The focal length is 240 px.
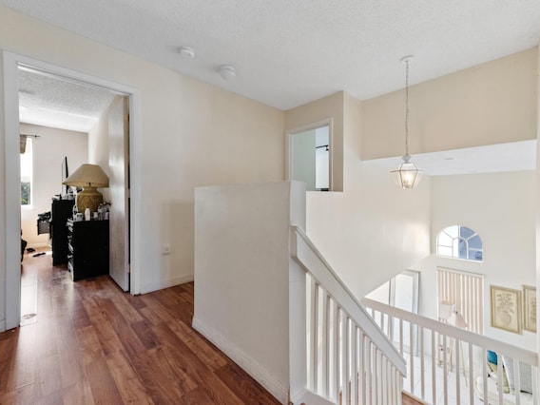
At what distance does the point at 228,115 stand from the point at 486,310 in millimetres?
6845

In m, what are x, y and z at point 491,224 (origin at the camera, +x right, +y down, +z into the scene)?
(4.97, 0.50, 5.03)

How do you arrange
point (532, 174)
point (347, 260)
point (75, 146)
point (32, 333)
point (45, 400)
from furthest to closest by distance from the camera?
1. point (75, 146)
2. point (532, 174)
3. point (347, 260)
4. point (32, 333)
5. point (45, 400)

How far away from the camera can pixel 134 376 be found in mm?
1468

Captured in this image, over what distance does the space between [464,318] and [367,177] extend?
4.76 meters

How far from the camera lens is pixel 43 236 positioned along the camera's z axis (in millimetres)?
5368

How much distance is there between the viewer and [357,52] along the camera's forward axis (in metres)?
2.42

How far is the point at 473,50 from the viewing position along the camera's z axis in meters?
2.30

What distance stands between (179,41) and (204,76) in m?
0.66

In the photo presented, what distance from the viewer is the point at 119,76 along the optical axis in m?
2.52

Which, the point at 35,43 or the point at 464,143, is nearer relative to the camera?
the point at 35,43

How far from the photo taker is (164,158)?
9.24 feet

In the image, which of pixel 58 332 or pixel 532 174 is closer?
pixel 58 332

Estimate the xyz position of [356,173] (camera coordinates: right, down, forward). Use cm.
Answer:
(131, -43, 345)

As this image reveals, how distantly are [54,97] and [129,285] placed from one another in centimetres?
314

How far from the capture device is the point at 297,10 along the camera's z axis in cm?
192

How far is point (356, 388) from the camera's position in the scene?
1606mm

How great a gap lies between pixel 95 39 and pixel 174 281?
2628 millimetres

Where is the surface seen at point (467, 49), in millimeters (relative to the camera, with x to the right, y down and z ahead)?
(2010, -1551, 2295)

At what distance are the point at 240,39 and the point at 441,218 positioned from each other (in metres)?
6.13

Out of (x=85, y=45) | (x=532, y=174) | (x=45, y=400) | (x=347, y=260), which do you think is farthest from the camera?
(x=532, y=174)

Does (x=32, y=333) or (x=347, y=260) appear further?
(x=347, y=260)

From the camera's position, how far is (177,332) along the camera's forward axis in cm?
194
